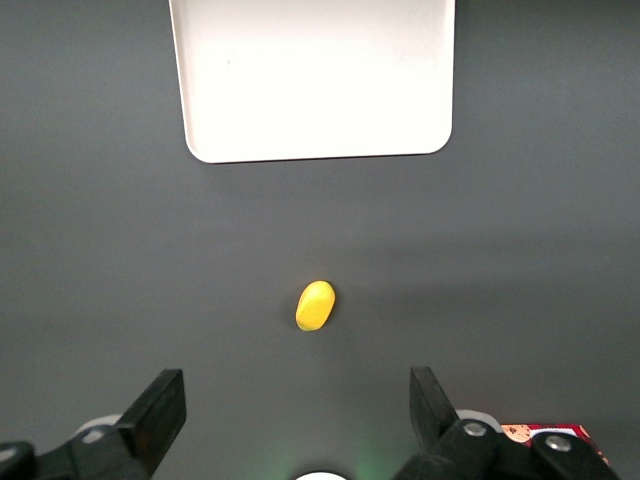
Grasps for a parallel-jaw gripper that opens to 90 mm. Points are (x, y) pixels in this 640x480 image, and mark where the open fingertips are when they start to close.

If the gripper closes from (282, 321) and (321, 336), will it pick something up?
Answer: No

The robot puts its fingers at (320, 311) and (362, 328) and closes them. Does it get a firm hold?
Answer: No

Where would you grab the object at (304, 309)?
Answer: [[294, 295], [335, 310]]

